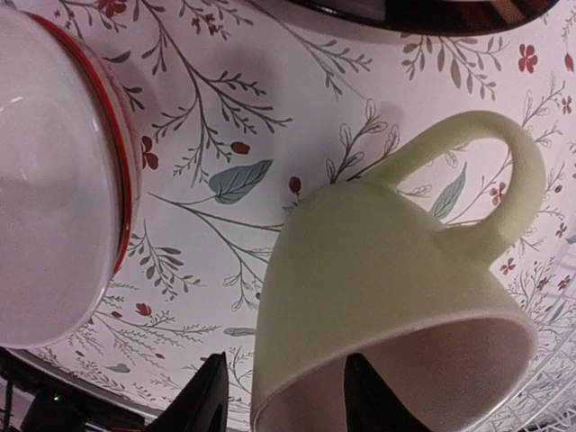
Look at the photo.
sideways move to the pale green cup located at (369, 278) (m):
0.018 right
